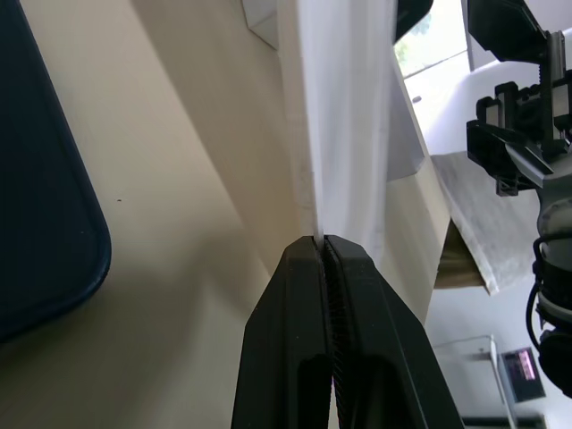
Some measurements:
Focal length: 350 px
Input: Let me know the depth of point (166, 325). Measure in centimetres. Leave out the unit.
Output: 9.5
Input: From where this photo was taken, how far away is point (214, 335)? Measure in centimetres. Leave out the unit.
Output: 10.8
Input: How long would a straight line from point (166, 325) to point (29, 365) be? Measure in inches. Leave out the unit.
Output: 1.3
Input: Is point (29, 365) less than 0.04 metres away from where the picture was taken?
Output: no
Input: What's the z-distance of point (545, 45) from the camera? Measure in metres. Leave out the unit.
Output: 0.201
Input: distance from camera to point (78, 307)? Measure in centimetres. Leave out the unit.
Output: 7.9
